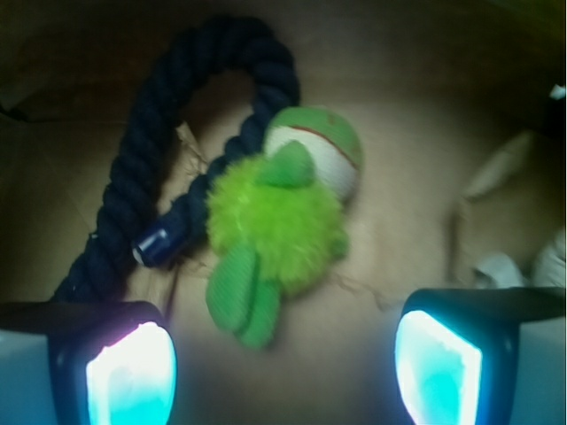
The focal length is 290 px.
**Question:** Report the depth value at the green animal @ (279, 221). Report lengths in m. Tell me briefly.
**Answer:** Estimated at 0.081 metres.

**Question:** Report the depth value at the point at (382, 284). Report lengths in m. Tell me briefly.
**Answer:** Estimated at 0.103 metres.

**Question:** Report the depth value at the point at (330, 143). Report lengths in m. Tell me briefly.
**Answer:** Estimated at 0.085 metres.

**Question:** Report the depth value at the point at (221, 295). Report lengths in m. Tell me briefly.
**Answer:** Estimated at 0.080 metres.

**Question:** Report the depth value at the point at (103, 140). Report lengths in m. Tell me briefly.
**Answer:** Estimated at 0.121 metres.

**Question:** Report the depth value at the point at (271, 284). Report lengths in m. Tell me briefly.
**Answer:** Estimated at 0.083 metres.

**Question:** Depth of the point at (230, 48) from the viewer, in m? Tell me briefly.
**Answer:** Somewhere near 0.099 metres.

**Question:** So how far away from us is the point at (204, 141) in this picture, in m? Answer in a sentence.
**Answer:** It's 0.116 metres away.

